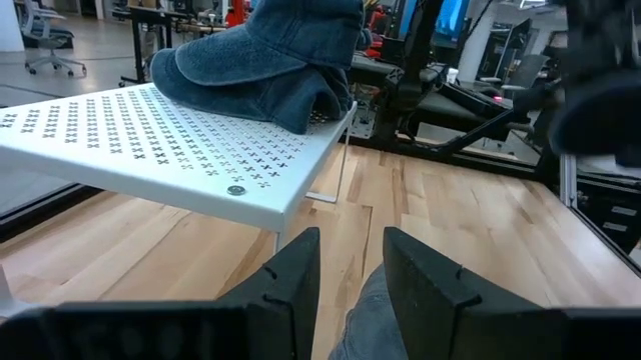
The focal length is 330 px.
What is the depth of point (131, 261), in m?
0.306
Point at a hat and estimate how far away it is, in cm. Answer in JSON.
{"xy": [278, 99], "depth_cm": 29.9}
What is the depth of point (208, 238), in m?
0.345
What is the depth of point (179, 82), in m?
0.313
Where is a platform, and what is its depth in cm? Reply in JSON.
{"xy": [223, 166], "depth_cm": 19.5}
